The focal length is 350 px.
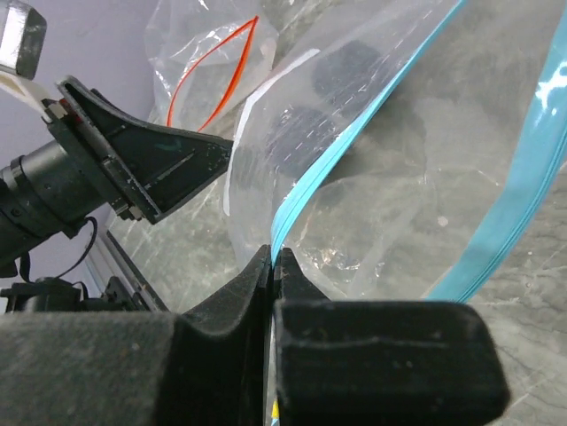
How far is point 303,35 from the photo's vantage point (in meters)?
0.41

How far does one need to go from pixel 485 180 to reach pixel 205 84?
40.1cm

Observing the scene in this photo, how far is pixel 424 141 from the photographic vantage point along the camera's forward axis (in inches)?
10.57

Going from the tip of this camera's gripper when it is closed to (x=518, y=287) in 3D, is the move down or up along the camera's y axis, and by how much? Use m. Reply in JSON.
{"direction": "down", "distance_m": 0.029}

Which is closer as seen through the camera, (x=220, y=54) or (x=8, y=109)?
(x=220, y=54)

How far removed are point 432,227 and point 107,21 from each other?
26.68 inches

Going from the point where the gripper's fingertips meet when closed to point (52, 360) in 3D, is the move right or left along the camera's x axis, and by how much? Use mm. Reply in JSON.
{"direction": "left", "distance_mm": 18}

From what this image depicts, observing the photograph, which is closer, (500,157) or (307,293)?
(307,293)

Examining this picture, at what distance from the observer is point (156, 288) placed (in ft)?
1.60

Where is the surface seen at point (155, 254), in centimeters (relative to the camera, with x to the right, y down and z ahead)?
(-20.0, 6.5, 51.7)

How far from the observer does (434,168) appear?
25.7cm

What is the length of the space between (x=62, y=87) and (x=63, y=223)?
0.09 metres

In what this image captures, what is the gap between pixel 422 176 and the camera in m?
0.26

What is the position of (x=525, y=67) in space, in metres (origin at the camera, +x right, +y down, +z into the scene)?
(0.159, -0.097, 0.233)

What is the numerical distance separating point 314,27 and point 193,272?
12.88 inches

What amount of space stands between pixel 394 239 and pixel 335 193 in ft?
0.24

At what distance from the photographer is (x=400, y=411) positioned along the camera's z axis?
0.03 m

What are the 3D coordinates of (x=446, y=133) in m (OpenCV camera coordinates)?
(0.116, -0.057, 0.259)

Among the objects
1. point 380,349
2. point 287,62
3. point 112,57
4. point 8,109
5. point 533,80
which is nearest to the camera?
point 380,349

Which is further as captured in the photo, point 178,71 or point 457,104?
point 178,71

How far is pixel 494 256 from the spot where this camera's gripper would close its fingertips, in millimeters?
142

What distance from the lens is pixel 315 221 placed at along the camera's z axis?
32.2 cm

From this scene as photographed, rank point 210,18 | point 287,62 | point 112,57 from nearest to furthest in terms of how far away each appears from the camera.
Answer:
point 287,62, point 210,18, point 112,57

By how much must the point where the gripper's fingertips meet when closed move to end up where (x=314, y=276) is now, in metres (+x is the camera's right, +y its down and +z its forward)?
(0.024, 0.041, 0.157)

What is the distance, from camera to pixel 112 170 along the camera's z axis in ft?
0.76

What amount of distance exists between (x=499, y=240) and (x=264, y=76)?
326mm

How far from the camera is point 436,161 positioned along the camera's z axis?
0.26m
